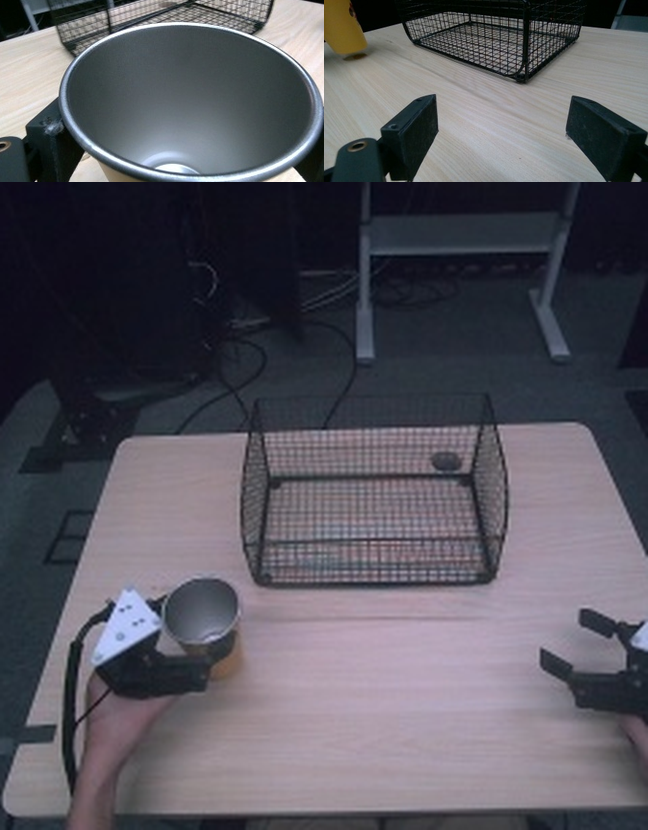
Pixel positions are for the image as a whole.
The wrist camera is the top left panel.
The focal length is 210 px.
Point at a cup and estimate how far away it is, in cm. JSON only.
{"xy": [190, 103], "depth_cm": 12.2}
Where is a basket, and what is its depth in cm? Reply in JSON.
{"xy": [148, 8], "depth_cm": 52.1}
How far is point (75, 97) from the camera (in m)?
0.07
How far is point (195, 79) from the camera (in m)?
0.12
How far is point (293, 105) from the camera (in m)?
0.07
